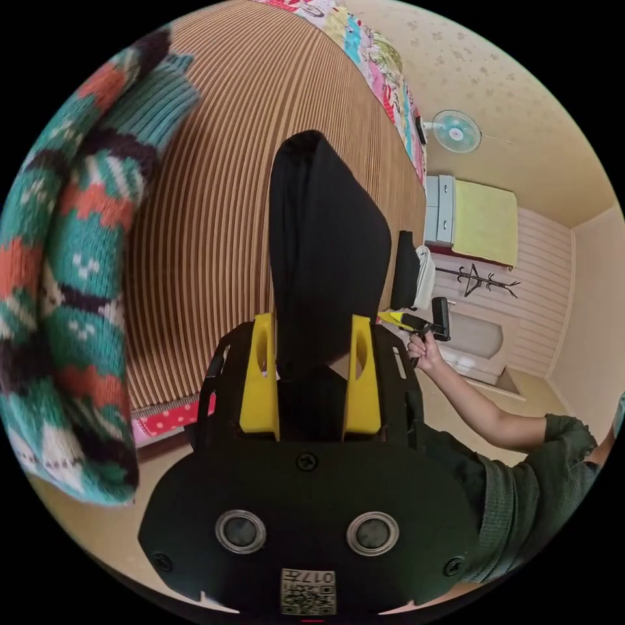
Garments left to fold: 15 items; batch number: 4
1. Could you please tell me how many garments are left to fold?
There are 15 items left to fold.
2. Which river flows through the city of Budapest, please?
The Danube
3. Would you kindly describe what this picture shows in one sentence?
A fisheye view from a gripper with yellow jaws shows black fabric and a colourful knitted garment on a brown mat, with a person's arm, a fan and furniture in the room beyond.
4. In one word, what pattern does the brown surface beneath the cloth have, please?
Striped
5. Which is nearer to us in this shot, the surface at column 438, row 205 or the surface at column 450, row 355?
surface at column 438, row 205
6. Estimate the distance between the camera and the surface at column 450, row 214. Answer in m. Just the number.
1.72
7. Please give distance of the surface at column 450, row 214 from the surface at column 438, row 205. Answer in m. Just the number.
0.19
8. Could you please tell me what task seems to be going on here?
A hand-held gripper seems to be handling a piece of black cloth on a bed, perhaps to fold or tidy it.
